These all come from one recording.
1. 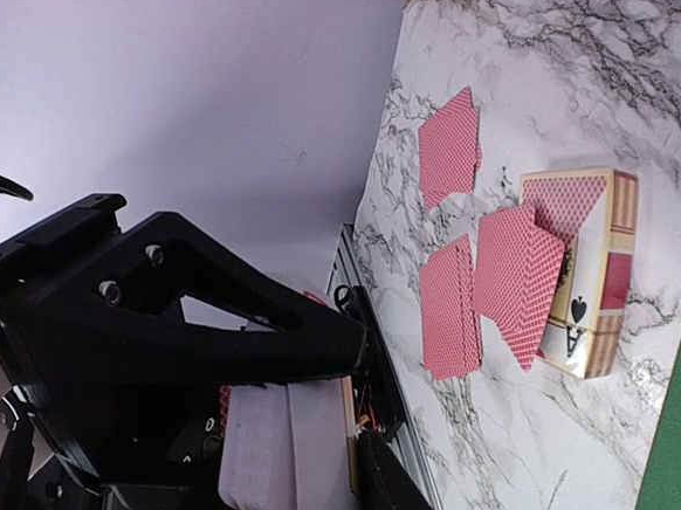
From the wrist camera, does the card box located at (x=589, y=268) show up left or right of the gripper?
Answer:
right
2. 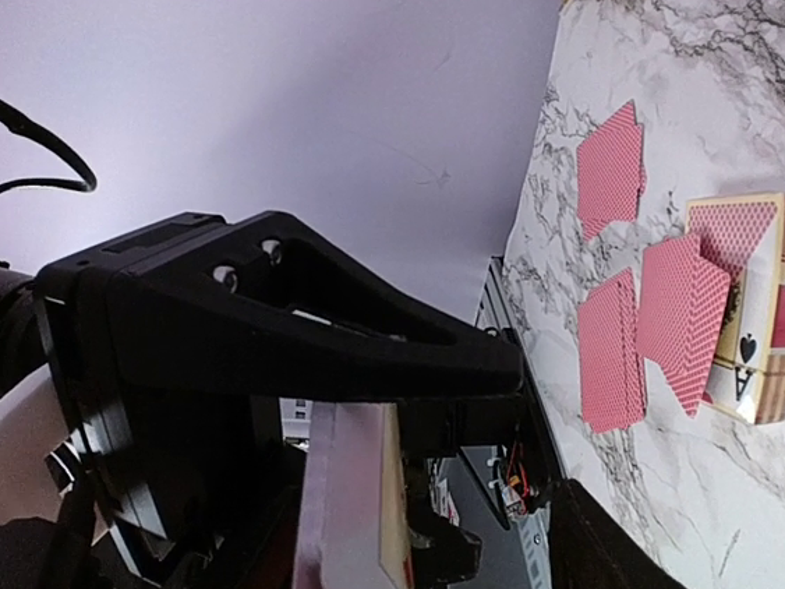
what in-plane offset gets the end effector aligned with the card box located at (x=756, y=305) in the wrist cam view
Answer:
right: 128 mm and up: 6 mm
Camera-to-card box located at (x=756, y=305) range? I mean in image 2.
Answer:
approx. 156 mm
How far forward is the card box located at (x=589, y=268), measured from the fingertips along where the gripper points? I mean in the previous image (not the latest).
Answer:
approx. 60 mm
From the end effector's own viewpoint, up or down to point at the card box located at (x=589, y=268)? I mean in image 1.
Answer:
up
